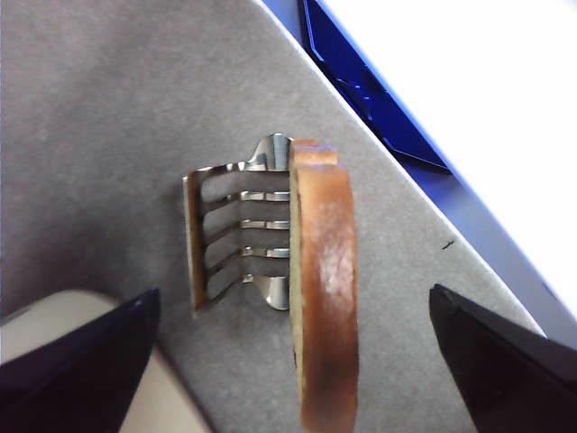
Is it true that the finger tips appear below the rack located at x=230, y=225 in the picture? yes
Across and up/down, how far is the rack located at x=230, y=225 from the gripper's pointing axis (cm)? 4.4 cm left and 3.0 cm down
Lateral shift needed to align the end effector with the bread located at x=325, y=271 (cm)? 0.8 cm right
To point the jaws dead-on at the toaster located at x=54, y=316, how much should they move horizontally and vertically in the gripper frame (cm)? 14.1 cm left and 6.7 cm down
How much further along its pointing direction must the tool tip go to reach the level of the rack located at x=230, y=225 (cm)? roughly 14.7 cm
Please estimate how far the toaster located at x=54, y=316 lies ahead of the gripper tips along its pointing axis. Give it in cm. roughly 10.0 cm
